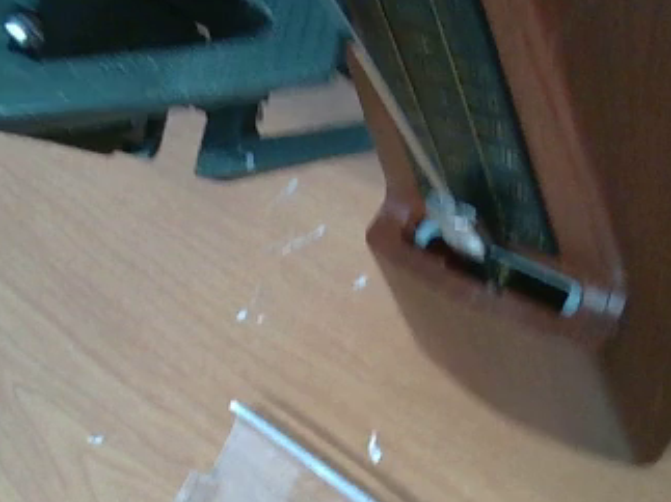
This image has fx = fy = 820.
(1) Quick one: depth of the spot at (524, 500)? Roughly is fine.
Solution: I'd say 25 centimetres.
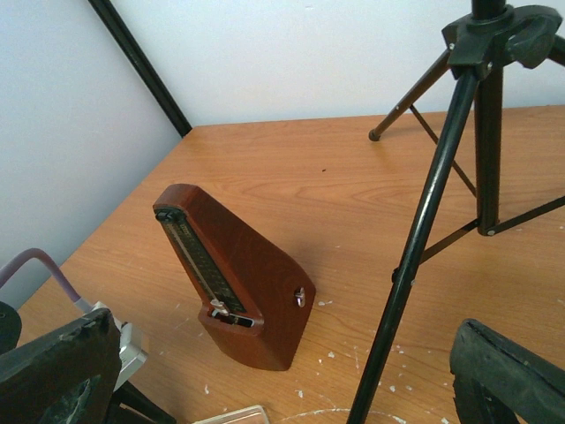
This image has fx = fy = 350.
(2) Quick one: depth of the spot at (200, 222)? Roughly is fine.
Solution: I'd say 27 centimetres.
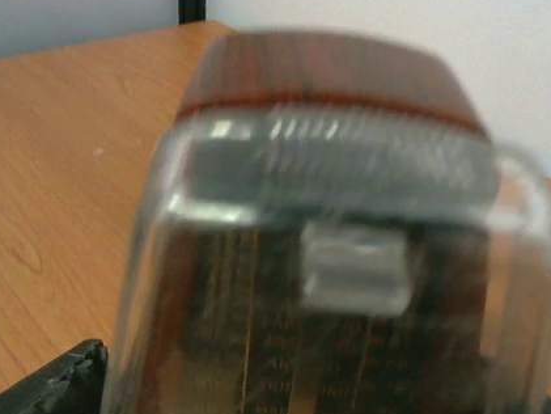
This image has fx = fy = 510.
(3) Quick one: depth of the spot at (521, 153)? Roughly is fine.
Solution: I'd say 44 centimetres.
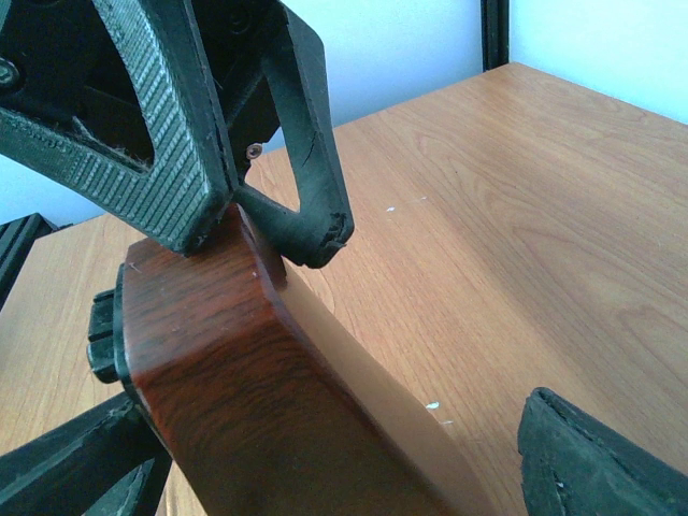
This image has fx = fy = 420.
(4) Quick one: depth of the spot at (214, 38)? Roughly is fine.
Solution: I'd say 12 centimetres.
